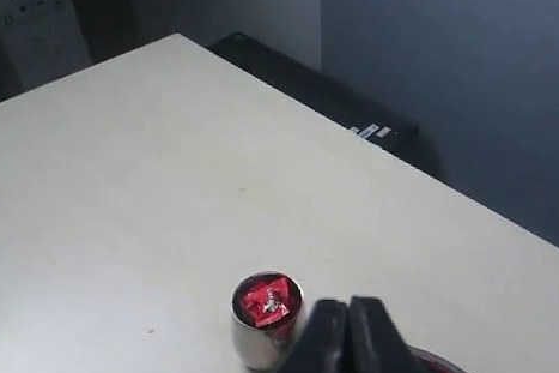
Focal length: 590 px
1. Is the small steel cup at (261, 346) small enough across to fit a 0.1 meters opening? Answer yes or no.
Yes.
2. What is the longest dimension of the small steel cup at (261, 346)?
0.086 meters.
